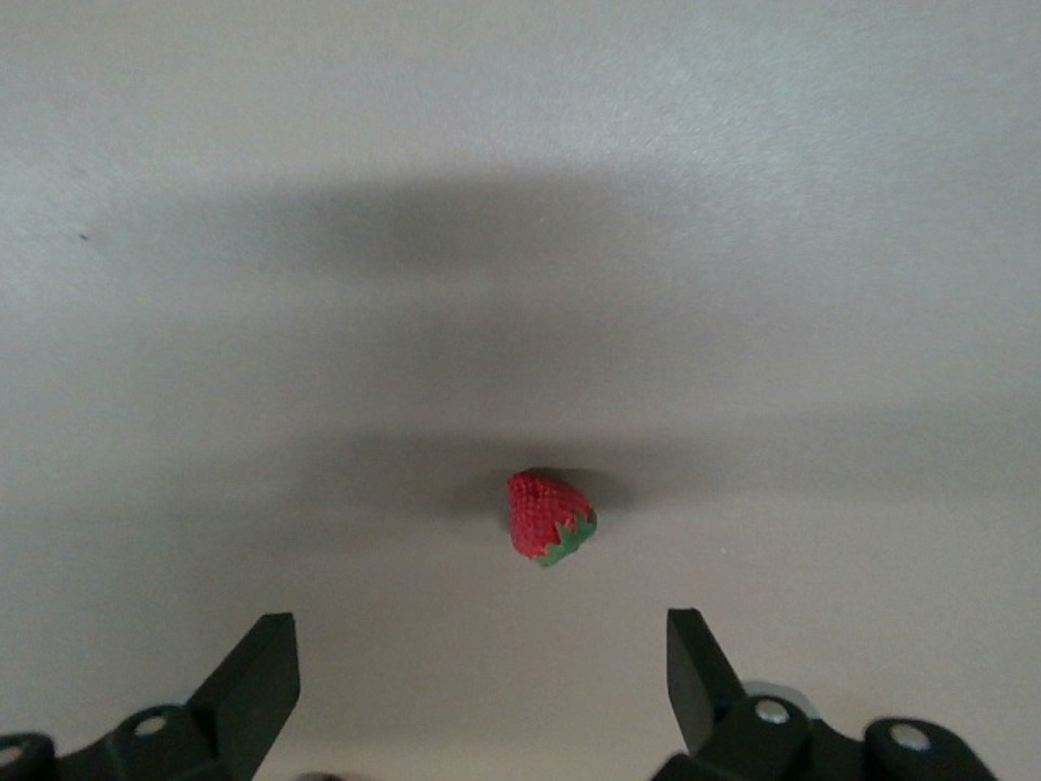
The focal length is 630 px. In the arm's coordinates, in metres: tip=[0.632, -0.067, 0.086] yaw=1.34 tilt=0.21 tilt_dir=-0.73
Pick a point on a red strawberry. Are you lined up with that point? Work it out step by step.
Red strawberry: at (550, 516)
Where the gripper would land: (519, 470)
Error right in the image ≈ 0.013 m
Error up in the image ≈ -0.013 m
Image right, in the arm's axes = (cos(yaw), sin(yaw)) = (cos(1.34), sin(1.34)) = (0.229, 0.973)
Image up, in the arm's axes = (-sin(yaw), cos(yaw)) = (-0.973, 0.229)
Move = error right * image right + error up * image up = 0.013 * (0.229, 0.973) + (-0.013) * (-0.973, 0.229) = (0.016, 0.010) m
Target = tip + move = (0.632, -0.067) + (0.016, 0.010) = (0.648, -0.057) m
Length of the move = sqrt(0.016^2 + 0.010^2) = 0.019 m
Lined up (within 0.02 m)? 0.019 < 0.02, so yes
